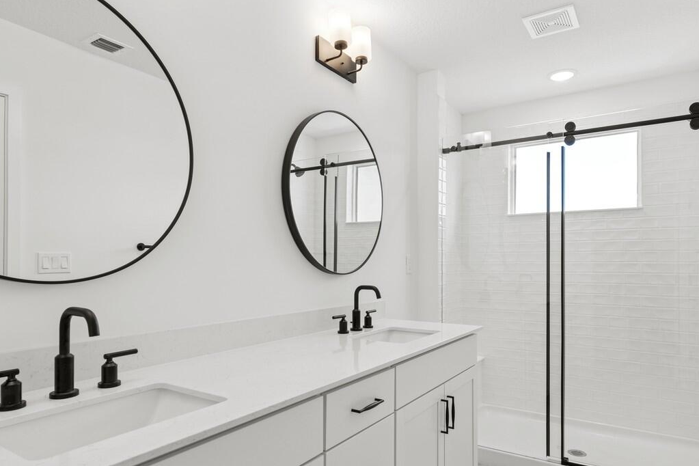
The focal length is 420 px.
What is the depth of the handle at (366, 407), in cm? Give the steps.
Edges: (352, 413), (383, 399)
Real span ≈ 10.1 cm
Span in the image = √((383 - 352)² + (413 - 399)²) = 34 px
Distance from the camera = focal length × real span / span in the image = 420 × 10.1 / 34 = 124.8 cm
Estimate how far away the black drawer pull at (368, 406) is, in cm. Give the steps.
Edges: (352, 413), (383, 399)
Real span ≈ 10.1 cm
Span in the image = √((383 - 352)² + (413 - 399)²) = 34 px
Distance from the camera = focal length × real span / span in the image = 420 × 10.1 / 34 = 124.8 cm
